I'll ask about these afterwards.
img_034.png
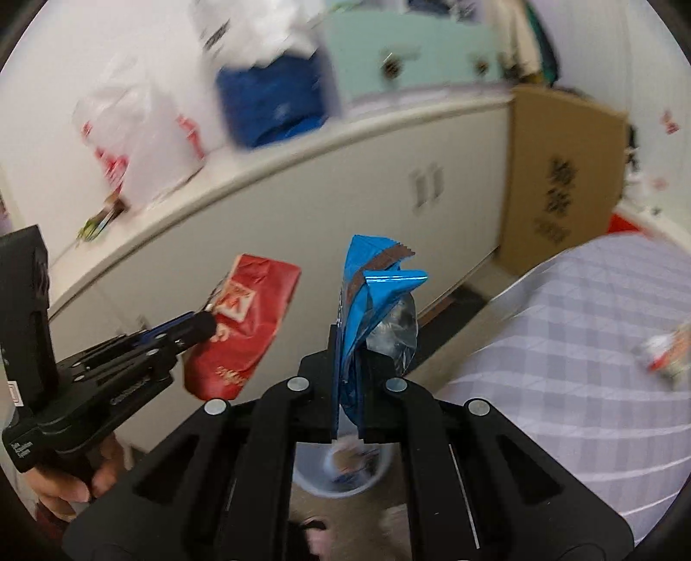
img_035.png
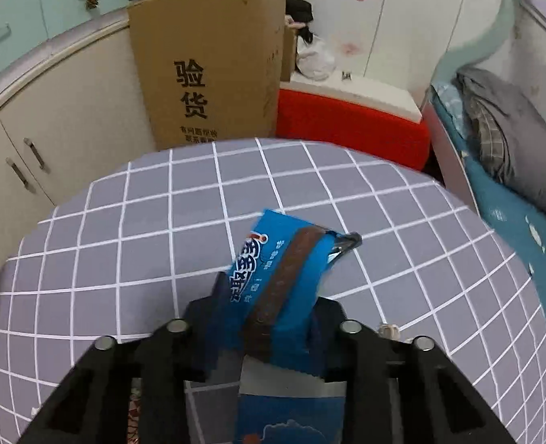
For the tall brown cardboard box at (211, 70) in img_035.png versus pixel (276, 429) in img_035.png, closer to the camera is pixel (276, 429) in img_035.png.
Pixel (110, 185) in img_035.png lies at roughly 17.4 centimetres from the camera.
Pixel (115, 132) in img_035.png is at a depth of 69.1 centimetres.
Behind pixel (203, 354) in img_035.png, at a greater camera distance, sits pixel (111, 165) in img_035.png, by 65.5 centimetres.
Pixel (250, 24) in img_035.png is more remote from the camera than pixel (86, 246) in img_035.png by 36.0 centimetres.
